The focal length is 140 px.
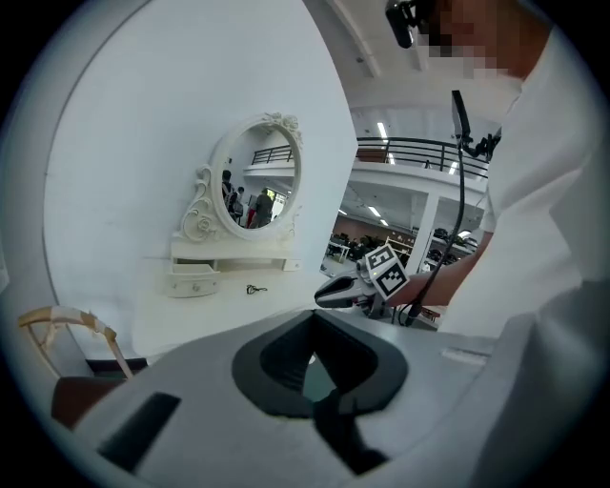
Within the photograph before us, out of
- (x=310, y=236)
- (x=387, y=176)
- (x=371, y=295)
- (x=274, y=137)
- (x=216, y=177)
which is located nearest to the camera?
(x=371, y=295)

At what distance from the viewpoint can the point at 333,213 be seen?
1.623 metres

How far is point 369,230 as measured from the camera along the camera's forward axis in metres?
5.534

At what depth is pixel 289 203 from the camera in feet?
3.326

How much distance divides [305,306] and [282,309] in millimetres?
125

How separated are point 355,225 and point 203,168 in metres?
5.745

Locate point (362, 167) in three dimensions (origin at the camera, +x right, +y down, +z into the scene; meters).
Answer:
(1.419, -2.022, 3.394)

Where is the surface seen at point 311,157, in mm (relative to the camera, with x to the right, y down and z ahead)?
(19, -665, 1010)

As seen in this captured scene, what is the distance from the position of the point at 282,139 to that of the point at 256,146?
7.79 inches

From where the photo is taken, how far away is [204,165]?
495 millimetres

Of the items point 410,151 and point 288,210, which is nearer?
point 288,210

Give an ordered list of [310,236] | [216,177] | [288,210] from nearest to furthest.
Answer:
[216,177] → [288,210] → [310,236]

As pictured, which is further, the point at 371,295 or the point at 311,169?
the point at 311,169

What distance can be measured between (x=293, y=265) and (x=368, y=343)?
100.4cm

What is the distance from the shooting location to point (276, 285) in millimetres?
736

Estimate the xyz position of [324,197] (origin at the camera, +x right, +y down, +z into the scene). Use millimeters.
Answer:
(154, -452, 1361)

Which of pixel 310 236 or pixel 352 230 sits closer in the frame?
pixel 310 236

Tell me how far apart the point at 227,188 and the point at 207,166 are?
0.554ft

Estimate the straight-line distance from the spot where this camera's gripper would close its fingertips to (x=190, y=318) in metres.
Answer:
0.422

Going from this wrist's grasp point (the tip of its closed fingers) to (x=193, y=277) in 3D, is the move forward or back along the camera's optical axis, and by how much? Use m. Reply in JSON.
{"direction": "forward", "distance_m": 0.283}

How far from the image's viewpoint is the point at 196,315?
328 millimetres

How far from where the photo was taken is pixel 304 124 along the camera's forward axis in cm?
83.1

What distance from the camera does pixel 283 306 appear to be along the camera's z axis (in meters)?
0.563

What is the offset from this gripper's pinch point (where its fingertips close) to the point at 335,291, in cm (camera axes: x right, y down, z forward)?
(5.4, 5.4, 20.4)

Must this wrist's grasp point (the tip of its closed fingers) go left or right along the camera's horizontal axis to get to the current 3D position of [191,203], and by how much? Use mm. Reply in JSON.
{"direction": "left", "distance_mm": 513}

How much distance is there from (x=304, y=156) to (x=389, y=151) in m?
4.001

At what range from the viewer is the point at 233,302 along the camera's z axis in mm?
466
